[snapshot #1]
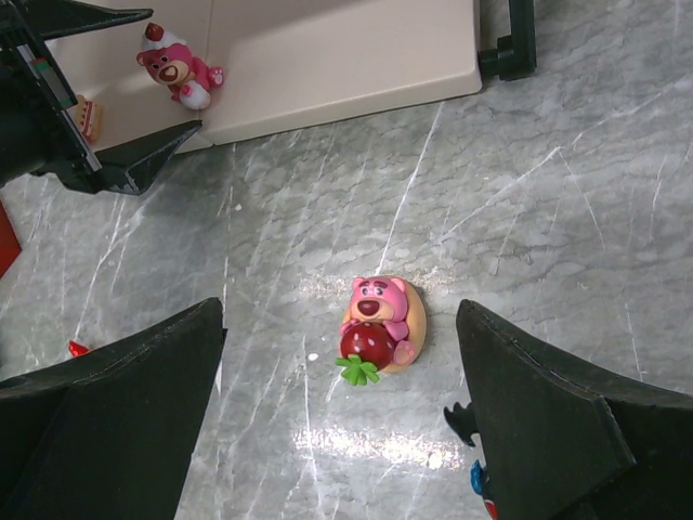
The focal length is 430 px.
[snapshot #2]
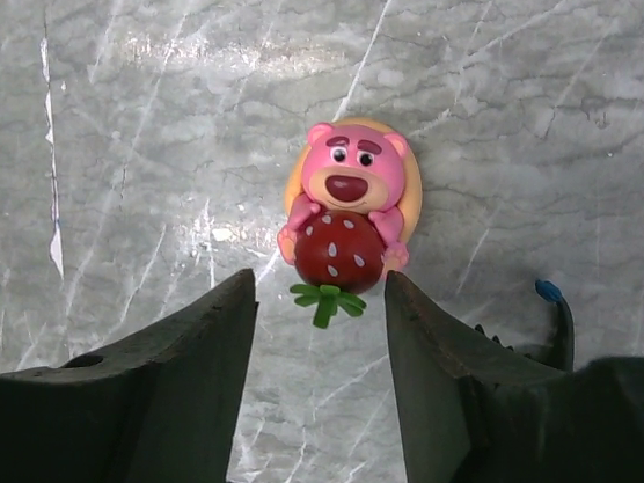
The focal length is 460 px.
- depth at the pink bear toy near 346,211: 155 mm
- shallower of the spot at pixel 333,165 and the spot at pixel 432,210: the spot at pixel 333,165
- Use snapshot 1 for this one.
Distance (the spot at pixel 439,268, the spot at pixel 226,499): 235 mm
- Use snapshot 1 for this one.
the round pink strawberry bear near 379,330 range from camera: 243 mm
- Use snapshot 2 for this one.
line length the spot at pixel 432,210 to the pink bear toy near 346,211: 49 mm
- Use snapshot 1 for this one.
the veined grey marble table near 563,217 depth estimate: 255 mm
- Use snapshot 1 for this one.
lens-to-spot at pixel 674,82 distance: 243 mm
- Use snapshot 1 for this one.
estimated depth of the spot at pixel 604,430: 60 mm
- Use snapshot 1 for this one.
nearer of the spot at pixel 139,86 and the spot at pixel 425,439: the spot at pixel 425,439
